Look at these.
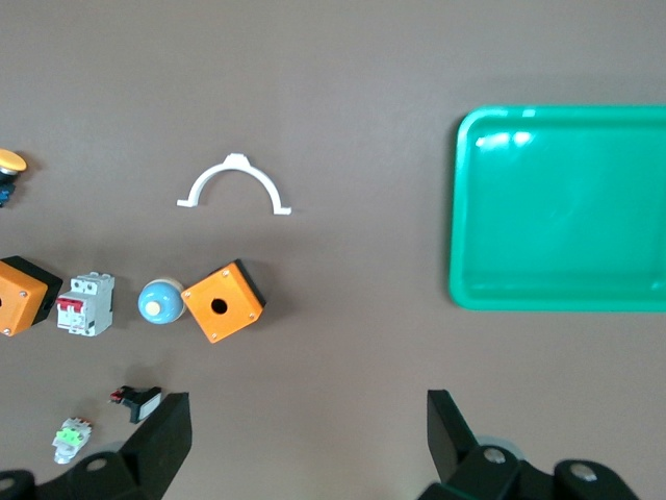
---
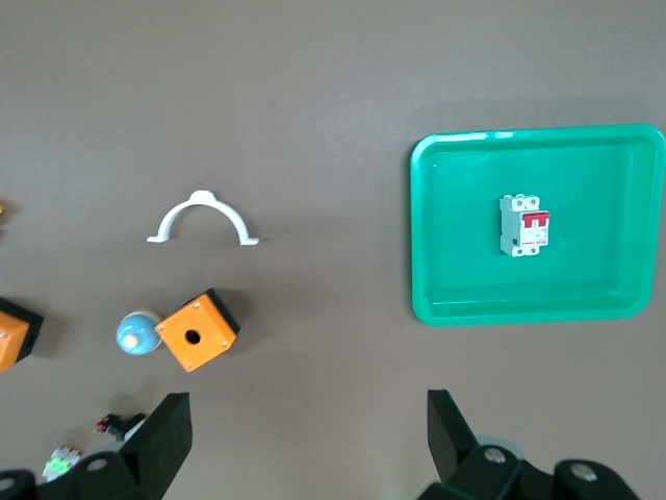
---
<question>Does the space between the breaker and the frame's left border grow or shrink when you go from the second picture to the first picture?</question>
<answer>shrink</answer>
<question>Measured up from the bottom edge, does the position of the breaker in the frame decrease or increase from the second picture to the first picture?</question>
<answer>decrease</answer>
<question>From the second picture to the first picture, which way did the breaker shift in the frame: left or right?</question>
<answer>left</answer>
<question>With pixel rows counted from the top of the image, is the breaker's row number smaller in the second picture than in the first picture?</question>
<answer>yes</answer>
